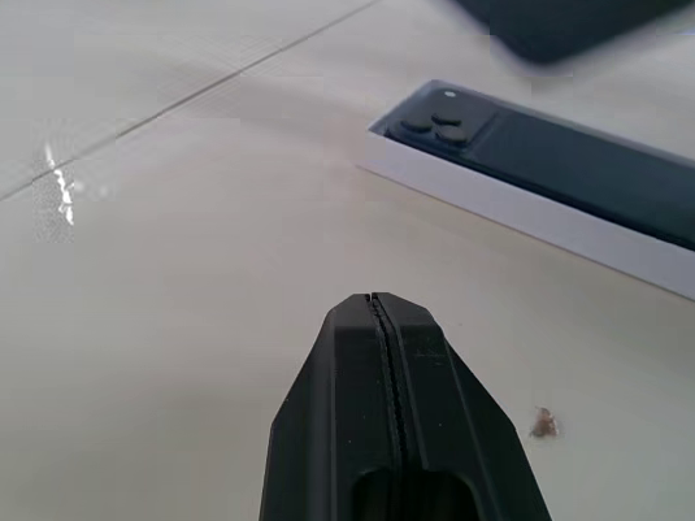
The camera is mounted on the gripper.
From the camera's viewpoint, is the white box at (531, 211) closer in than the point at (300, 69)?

Yes

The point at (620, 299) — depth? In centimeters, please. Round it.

Around 21 cm.

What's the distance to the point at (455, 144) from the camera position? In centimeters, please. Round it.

Somewhere near 23 cm.

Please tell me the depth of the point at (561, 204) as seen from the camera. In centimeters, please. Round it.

21 cm or so.

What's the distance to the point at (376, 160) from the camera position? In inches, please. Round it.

Roughly 10 in from the viewpoint.

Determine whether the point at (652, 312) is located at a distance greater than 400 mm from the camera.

No

